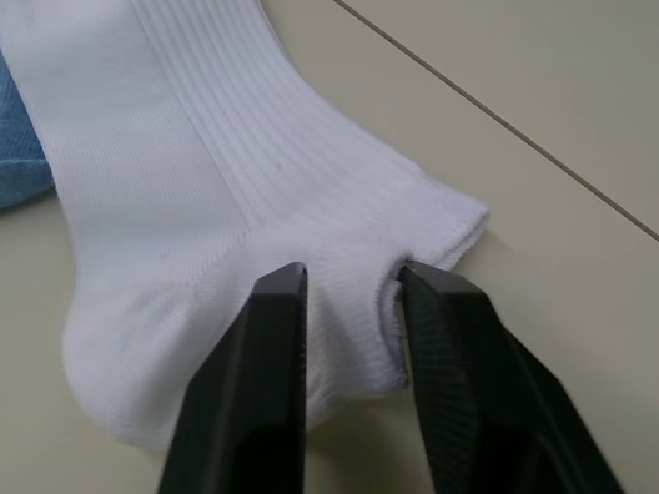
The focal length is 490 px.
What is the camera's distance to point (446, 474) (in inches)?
2.68

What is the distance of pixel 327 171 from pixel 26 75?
8.6cm

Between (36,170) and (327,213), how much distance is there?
79 mm

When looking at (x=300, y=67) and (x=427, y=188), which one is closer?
(x=427, y=188)

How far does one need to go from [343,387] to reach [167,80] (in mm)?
102

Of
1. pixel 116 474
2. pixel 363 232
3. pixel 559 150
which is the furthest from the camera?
pixel 559 150

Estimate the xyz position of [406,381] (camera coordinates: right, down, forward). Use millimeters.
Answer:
(14, 25, 92)

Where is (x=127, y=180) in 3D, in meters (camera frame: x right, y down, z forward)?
(-0.052, -0.017, 0.123)

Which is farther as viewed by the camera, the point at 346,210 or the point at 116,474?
the point at 346,210

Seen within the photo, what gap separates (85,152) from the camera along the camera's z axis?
4.85 inches

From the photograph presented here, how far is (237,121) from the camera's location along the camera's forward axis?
13.7 centimetres

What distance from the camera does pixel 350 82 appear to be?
16.1cm

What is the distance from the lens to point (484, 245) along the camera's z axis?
128 millimetres

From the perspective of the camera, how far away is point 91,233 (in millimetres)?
118

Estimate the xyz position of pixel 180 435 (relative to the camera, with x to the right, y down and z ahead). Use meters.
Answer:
(-0.018, 0.023, 0.059)

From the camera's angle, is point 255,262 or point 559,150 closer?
point 255,262

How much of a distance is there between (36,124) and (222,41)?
0.06 m

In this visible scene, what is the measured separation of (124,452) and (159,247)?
46mm

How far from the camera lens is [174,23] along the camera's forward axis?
0.14 metres

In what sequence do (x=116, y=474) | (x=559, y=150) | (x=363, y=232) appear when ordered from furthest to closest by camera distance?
(x=559, y=150), (x=363, y=232), (x=116, y=474)

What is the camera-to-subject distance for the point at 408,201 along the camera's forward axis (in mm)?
120

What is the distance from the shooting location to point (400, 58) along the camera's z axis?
0.549 ft

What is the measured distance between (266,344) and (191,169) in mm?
77
